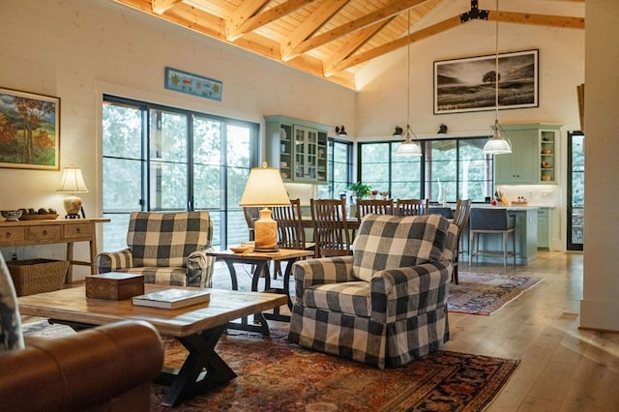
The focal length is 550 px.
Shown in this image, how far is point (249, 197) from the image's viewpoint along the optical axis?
3980mm

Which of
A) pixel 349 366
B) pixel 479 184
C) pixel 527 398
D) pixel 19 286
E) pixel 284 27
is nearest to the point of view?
pixel 527 398

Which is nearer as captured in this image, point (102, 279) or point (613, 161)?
point (102, 279)

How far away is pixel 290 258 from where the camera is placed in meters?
4.16

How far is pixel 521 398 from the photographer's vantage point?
264 cm

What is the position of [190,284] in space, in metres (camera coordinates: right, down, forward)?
(-0.85, 0.56, 3.92)

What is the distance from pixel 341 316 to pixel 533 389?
1082 millimetres

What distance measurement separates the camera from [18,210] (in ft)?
16.2

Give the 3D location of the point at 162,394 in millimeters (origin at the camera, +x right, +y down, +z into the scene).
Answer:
(-716, 920, 2703)

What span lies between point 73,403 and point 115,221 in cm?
550

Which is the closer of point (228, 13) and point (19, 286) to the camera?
point (19, 286)

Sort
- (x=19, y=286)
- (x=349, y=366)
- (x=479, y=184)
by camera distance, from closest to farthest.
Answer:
(x=349, y=366), (x=19, y=286), (x=479, y=184)

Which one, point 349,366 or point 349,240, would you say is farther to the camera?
point 349,240

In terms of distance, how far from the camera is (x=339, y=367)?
3107 millimetres

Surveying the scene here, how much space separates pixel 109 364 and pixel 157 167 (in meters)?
5.88

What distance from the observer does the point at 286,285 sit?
431cm

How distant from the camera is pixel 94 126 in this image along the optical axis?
6113 millimetres

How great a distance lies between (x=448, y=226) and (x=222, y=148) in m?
5.20

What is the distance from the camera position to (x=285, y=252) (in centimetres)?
412

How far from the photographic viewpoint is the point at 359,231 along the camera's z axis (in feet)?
12.6

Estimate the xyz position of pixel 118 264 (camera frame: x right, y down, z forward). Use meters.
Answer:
(-1.39, 0.43, 4.02)

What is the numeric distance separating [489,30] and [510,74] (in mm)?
952

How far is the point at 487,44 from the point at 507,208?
4.10 meters
